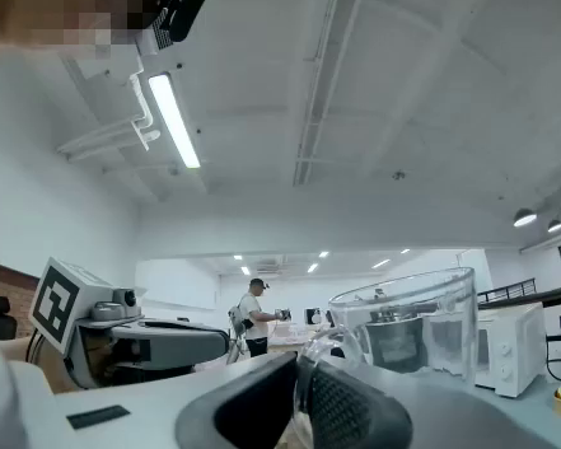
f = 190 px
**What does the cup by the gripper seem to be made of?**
It seems to be made of clear glass or plastic.

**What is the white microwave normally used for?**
Heating food

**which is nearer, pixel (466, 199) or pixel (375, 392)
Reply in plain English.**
Pixel (375, 392) is closest.

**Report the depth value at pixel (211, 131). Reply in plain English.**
8ft, roughly.

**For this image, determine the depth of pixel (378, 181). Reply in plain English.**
11ft or so.

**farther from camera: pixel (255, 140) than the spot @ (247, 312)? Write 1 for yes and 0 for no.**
1

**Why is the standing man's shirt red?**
It isn't red; it's white.

